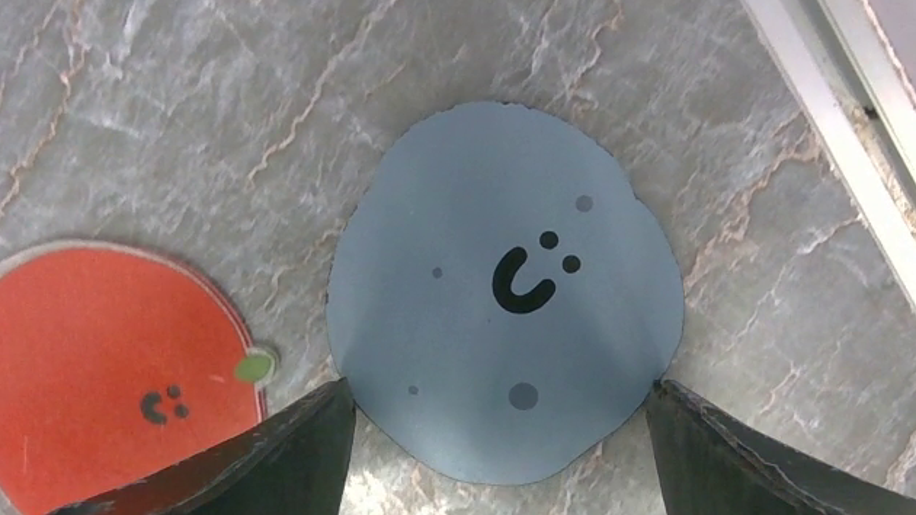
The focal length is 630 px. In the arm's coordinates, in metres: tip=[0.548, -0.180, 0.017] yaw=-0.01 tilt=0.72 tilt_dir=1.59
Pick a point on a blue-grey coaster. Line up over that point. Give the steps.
Blue-grey coaster: at (506, 309)
Spot straight below the gripper: (499, 391)
Offset right in the picture ≈ 0.002 m
Offset up in the picture ≈ 0.019 m
Picture right, in the arm's axes = (cos(yaw), sin(yaw)) = (cos(-0.01), sin(-0.01)) = (1.000, -0.010)
Picture up, in the arm's axes = (-sin(yaw), cos(yaw)) = (0.010, 1.000)
Move = offset right * picture right + offset up * picture up = 0.002 * (1.000, -0.010) + 0.019 * (0.010, 1.000) = (0.002, 0.019) m
New position = tip + move = (0.548, -0.180) + (0.002, 0.019) = (0.550, -0.161) m
Distance to move = sqrt(0.002^2 + 0.019^2) = 0.019 m
Lined up before moving (within 0.02 m)? 0.019 < 0.02, so yes
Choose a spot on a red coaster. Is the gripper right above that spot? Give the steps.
Red coaster: at (99, 338)
Spot straight below the gripper: (499, 391)
Offset right in the picture ≈ -0.099 m
Offset up in the picture ≈ 0.011 m
Picture right, in the arm's axes = (cos(yaw), sin(yaw)) = (cos(-0.01), sin(-0.01)) = (1.000, -0.010)
Picture up, in the arm's axes = (-sin(yaw), cos(yaw)) = (0.010, 1.000)
Move = offset right * picture right + offset up * picture up = -0.099 * (1.000, -0.010) + 0.011 * (0.010, 1.000) = (-0.099, 0.012) m
New position = tip + move = (0.548, -0.180) + (-0.099, 0.012) = (0.449, -0.168) m
Distance to move = sqrt((-0.099)^2 + 0.012^2) = 0.100 m
Lined up (within 0.02 m)? 0.100 >= 0.02, so no
